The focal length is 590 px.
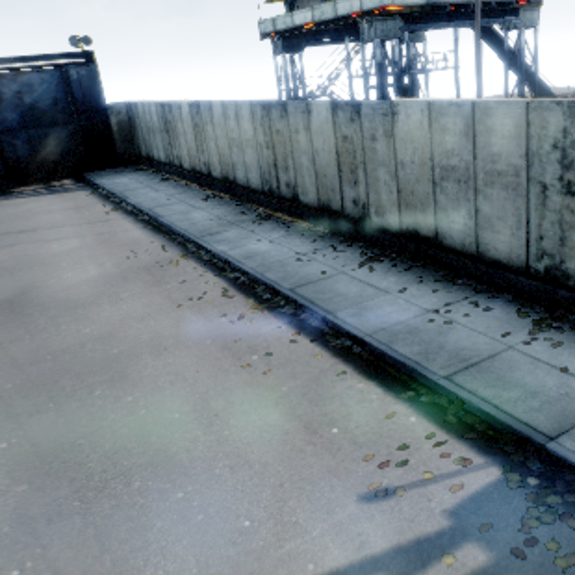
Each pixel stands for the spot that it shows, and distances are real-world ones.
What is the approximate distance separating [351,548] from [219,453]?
2.38 meters

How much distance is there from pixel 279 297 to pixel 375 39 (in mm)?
17894

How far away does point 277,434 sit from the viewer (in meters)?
7.88

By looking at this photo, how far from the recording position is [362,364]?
9283 mm

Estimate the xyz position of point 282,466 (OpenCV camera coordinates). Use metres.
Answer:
(-0.02, 2.13, 7.25)

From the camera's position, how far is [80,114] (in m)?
32.3

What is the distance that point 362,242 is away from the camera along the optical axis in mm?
14587

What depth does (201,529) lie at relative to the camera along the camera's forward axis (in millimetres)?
6492

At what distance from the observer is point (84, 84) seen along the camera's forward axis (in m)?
32.0

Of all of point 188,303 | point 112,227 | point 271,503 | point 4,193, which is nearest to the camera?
point 271,503

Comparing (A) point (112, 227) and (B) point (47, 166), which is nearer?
(A) point (112, 227)

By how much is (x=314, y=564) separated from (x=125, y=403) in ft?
14.7

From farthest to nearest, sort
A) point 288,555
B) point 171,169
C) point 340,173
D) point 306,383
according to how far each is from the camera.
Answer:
point 171,169, point 340,173, point 306,383, point 288,555

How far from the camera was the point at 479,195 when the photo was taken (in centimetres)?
1051

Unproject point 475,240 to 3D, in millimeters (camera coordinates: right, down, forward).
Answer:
(3603, -914, 10923)

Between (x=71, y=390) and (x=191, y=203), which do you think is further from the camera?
(x=191, y=203)

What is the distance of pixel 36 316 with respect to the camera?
13.4m

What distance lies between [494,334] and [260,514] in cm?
470

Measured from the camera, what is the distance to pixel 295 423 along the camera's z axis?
8.05 metres

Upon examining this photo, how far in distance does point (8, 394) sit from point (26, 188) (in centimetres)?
2426

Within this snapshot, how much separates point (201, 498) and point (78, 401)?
344cm

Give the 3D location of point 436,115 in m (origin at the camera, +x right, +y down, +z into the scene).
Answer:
(2.87, -3.29, 10.95)

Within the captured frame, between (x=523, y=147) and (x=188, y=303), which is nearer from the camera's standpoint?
(x=523, y=147)
